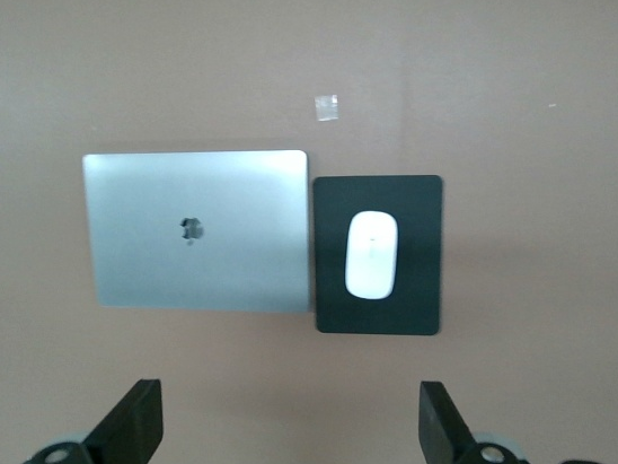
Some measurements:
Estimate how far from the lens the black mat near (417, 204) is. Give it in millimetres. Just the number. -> 537
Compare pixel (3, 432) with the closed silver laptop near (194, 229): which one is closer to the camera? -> closed silver laptop near (194, 229)
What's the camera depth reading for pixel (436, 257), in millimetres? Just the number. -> 545
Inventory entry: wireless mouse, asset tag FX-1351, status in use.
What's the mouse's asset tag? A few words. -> FX-1351
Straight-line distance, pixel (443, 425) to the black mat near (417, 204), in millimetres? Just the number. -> 439
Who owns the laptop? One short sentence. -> I can't tell who owns it from the photo.
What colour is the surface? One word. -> Beige
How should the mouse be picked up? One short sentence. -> Grip it gently across its narrow sides and lift it straight up.
